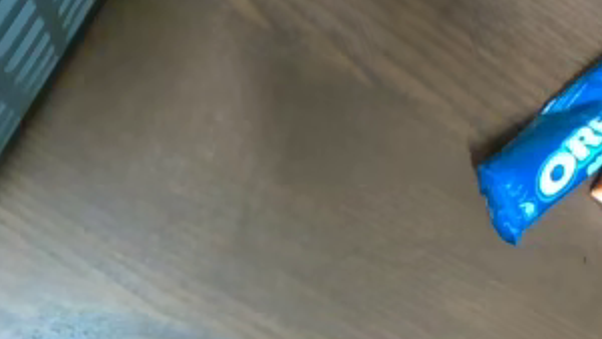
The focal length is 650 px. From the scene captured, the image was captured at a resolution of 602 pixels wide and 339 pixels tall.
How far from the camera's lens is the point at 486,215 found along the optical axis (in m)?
0.419

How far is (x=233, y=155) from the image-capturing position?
0.397 meters

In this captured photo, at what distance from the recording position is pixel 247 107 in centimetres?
40.2

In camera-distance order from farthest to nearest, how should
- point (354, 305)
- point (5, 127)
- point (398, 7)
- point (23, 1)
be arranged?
point (398, 7), point (354, 305), point (5, 127), point (23, 1)

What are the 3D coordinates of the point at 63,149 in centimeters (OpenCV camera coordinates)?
(-13.5, -1.2, 38.1)

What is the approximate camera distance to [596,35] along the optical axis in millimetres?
449

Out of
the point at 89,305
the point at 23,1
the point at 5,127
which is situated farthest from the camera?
the point at 89,305

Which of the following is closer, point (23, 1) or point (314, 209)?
point (23, 1)

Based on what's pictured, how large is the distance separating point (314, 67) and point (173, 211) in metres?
0.124

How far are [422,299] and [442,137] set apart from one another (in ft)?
0.344

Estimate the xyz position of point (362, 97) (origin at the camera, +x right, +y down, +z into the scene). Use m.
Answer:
(0.040, -0.046, 0.414)

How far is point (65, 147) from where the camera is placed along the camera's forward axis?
1.252 ft

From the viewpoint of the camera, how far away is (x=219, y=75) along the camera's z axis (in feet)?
1.316

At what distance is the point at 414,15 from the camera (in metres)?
0.427

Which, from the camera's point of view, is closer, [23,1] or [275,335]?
[23,1]

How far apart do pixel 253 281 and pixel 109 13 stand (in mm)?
181

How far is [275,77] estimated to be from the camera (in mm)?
407

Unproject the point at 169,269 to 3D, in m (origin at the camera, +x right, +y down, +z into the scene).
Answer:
(-0.075, 0.058, 0.383)

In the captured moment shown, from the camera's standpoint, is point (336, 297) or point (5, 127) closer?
point (5, 127)

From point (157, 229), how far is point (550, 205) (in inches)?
9.45

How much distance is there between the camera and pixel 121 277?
37.8cm

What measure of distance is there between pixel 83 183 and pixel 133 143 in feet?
0.118

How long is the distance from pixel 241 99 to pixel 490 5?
0.601 ft
